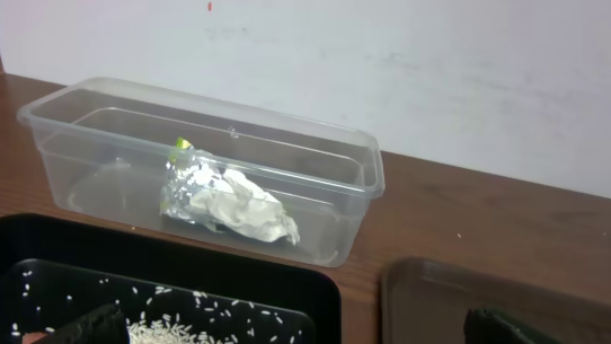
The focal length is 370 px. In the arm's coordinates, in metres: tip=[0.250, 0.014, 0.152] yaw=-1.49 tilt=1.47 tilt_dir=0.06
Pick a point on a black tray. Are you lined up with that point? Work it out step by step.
Black tray: pixel (76, 255)
Going straight down, the gripper lands: below the image
Gap right in the image ≈ -0.151 m
Gap up in the image ≈ 0.162 m
Image right, in the arm's axes = (cos(yaw), sin(yaw)) = (cos(-1.49), sin(-1.49)) = (0.081, -0.997)
Image up, in the arm's axes = (-sin(yaw), cos(yaw)) = (0.997, 0.081)
Move = gap right × image right + gap up × image up = -0.151 × (0.081, -0.997) + 0.162 × (0.997, 0.081) = (0.149, 0.164) m
New position = tip + move = (0.250, 0.014) + (0.149, 0.164) = (0.399, 0.178) m
Length of the move = √(0.149² + 0.164²) = 0.222 m
Lined up (within 0.02 m)? 0.222 ≥ 0.02, so no
